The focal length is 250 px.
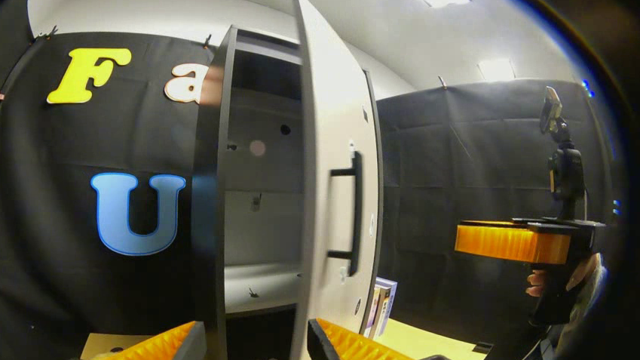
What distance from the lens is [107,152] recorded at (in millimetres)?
547

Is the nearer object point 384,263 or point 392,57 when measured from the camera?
point 384,263

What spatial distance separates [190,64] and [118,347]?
1265mm

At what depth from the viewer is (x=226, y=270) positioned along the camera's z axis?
0.566 metres

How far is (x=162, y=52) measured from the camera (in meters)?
0.719

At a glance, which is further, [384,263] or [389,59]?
[389,59]

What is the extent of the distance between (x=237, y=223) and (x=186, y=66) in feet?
2.546

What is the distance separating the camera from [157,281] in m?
0.601

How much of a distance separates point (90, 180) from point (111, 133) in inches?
7.64

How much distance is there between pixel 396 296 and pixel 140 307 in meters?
1.269

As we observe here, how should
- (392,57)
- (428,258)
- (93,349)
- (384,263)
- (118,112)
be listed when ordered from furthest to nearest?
(392,57) > (384,263) > (428,258) > (118,112) > (93,349)

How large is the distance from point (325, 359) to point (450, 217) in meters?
1.247

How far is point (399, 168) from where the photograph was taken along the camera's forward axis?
1.373 m

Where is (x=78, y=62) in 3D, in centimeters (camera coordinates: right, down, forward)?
(-82.3, -57.7, 45.4)

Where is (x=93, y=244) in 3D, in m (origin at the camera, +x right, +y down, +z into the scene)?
(-0.686, 0.213, 0.473)

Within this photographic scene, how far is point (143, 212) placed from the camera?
2.005 feet

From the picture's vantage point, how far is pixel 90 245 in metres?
0.465

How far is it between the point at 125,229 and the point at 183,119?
49.1 centimetres

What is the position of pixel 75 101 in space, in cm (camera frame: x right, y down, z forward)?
(-78.2, -36.1, 46.0)

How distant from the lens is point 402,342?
70.3 centimetres

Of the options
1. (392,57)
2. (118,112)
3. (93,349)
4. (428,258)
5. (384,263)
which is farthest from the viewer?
(392,57)

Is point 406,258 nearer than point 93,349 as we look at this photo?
No

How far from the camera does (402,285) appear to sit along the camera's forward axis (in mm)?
1191
